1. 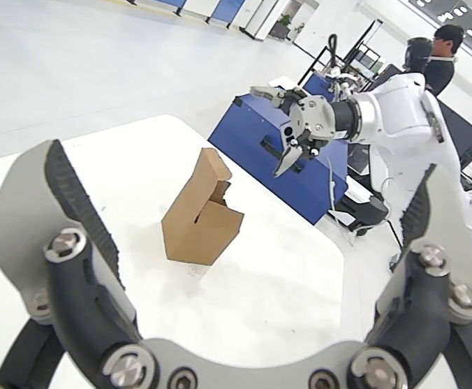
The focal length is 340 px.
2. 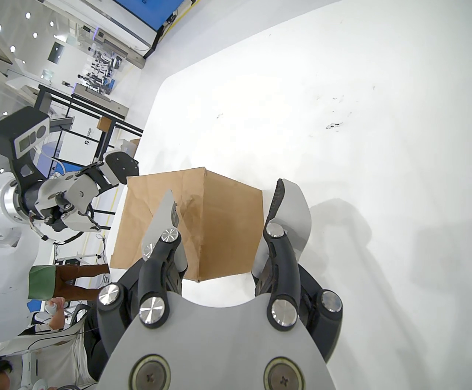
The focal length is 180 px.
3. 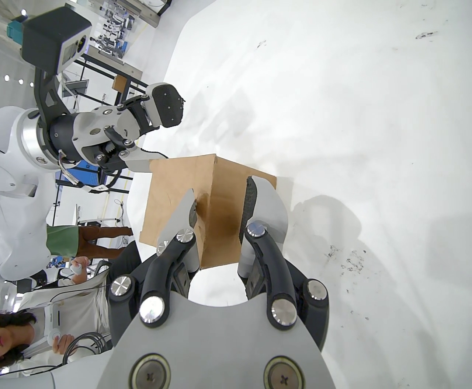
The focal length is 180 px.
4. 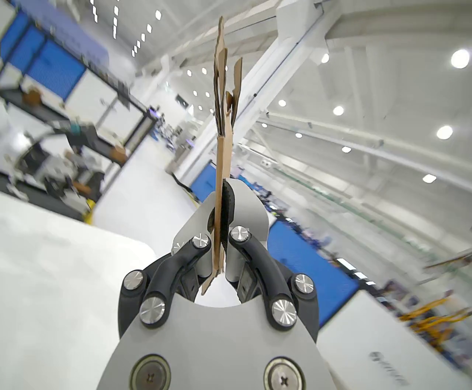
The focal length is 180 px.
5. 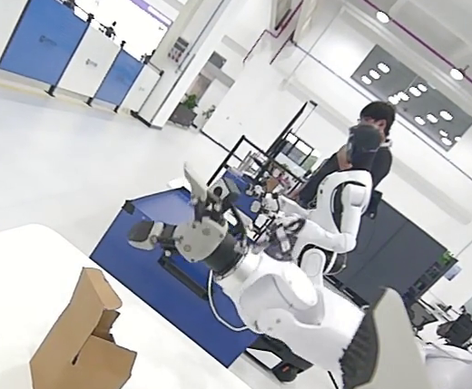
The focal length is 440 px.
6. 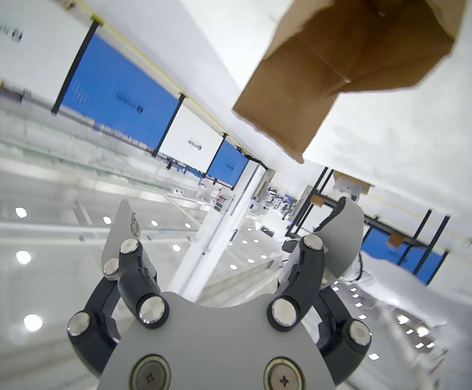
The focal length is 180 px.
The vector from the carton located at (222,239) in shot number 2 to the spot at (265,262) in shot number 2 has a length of 0.05 m.
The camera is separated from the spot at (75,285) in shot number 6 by 2.93 m.
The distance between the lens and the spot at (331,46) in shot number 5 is 7.45 m.
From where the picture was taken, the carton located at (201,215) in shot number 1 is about 0.48 m away.
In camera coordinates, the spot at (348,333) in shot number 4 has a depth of 1.94 m.
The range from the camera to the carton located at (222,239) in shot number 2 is 0.13 m.
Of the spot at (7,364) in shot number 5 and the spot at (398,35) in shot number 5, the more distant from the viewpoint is the spot at (398,35) in shot number 5.
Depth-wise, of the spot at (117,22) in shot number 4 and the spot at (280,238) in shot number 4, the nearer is the spot at (280,238) in shot number 4.
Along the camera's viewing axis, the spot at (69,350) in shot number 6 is 2.34 m out.
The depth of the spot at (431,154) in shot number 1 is 0.47 m.
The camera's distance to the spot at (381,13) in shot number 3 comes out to 0.12 m.
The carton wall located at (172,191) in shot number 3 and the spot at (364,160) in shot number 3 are 0.14 m apart.
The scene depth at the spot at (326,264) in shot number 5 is 2.64 m.
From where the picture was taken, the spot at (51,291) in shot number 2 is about 1.54 m away.
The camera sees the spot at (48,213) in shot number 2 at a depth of 0.21 m.
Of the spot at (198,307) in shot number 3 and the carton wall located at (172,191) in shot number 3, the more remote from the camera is the carton wall located at (172,191) in shot number 3.
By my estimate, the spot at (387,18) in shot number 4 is 2.25 m from the camera.
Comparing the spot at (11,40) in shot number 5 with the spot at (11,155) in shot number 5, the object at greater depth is the spot at (11,40) in shot number 5.
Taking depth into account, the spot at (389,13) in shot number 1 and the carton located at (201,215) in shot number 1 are 7.29 m apart.
